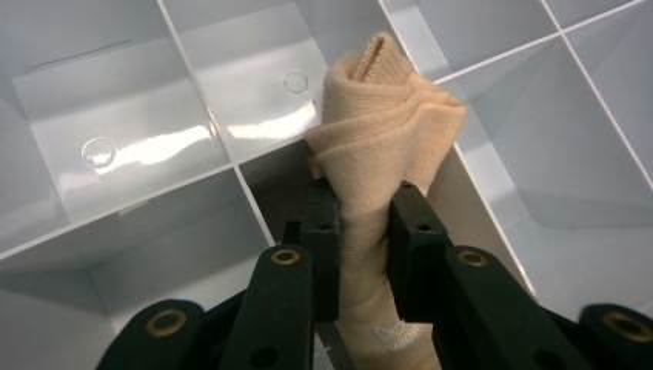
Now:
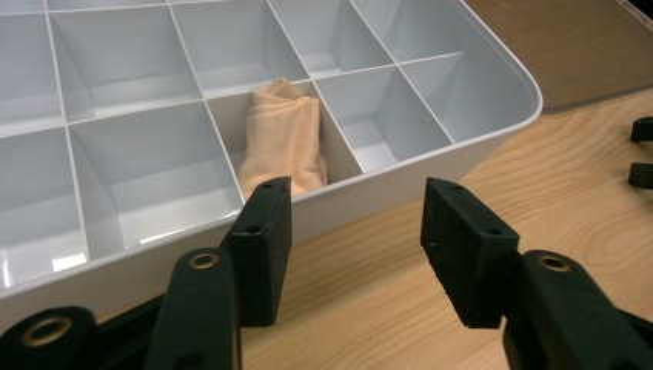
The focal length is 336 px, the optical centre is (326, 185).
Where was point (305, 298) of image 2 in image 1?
out of view
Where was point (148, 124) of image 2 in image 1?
[132, 214]
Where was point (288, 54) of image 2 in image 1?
[367, 18]
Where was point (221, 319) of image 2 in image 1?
on the gripper
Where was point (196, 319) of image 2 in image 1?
on the gripper
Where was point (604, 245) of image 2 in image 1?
out of view
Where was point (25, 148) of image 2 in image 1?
out of view
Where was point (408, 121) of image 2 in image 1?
[556, 131]
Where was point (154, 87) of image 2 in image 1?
[125, 68]
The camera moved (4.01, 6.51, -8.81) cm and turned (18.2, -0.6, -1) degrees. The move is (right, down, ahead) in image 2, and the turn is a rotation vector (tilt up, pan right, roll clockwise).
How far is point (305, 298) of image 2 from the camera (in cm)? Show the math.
Same point in image 1: out of view, so can't triangulate
Estimated depth ~ 18.9 cm
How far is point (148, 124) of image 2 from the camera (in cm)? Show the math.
Same point in image 1: (132, 214)
Lens distortion: small
Without the rotation = (132, 214) rotated by (-18.2, 0.6, 1) degrees = (120, 324)
Disparity in y = 324 - 124 = 200 px
Pixels from centre = 324 - 185 = 139 px
Depth = (focal length * move down - pixels from centre * move ahead) / disparity = (336 * 6.51 - 139 * (-8.81)) / 200 = (2187.36 - (-1224.59)) / 200 = 3411.95 / 200 = 17.1 cm
